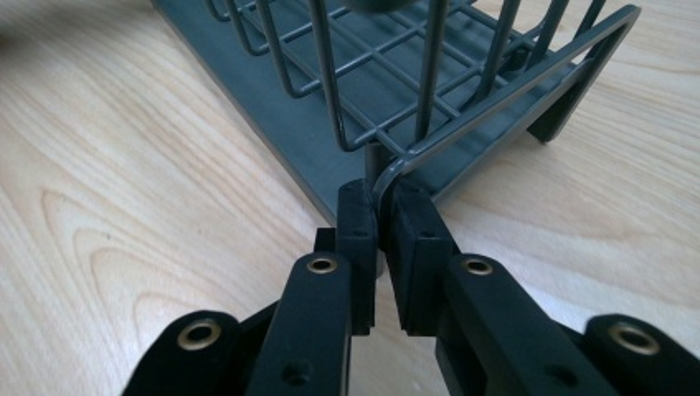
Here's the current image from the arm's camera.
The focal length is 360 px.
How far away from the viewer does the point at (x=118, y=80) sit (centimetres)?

From the viewpoint of this photo, the point at (x=118, y=80) is 19.1 centimetres away.

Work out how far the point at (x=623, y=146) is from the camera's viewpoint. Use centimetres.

Relative to the camera, the point at (x=623, y=146) sits at a depth of 14.4 centimetres.

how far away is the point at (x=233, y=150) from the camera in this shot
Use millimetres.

In camera coordinates, the point at (x=233, y=150) has a depth of 158 millimetres.

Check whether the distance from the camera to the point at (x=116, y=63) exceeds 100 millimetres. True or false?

true

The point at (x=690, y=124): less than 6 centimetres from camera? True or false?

false

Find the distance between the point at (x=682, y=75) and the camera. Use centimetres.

The point at (x=682, y=75) lies at roughly 16.2 centimetres from the camera.

